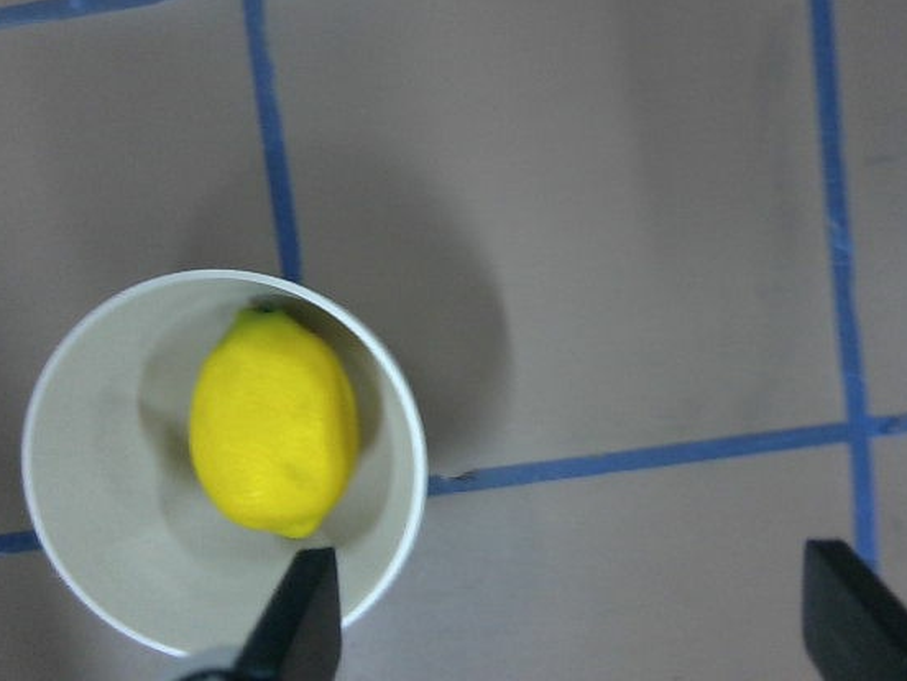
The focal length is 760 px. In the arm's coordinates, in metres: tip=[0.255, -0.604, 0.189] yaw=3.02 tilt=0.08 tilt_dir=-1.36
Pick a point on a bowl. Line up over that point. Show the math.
Bowl: pixel (128, 525)
Going straight down, the gripper lands at: (548, 399)
Offset right in the picture ≈ -0.176 m
Offset up in the picture ≈ -0.043 m
Picture right, in the arm's axes = (cos(yaw), sin(yaw)) = (cos(3.02), sin(3.02)) = (-0.993, 0.121)
Picture up, in the arm's axes = (-sin(yaw), cos(yaw)) = (-0.121, -0.993)
Move = offset right · picture right + offset up · picture up = -0.176 · (-0.993, 0.121) + (-0.043) · (-0.121, -0.993) = (0.180, 0.021) m
Target = tip + move = (0.255, -0.604) + (0.180, 0.021) = (0.435, -0.583) m
Length of the move = √(0.180² + 0.021²) = 0.181 m
Lined up to begin with (within 0.02 m)? 0.181 ≥ 0.02, so no
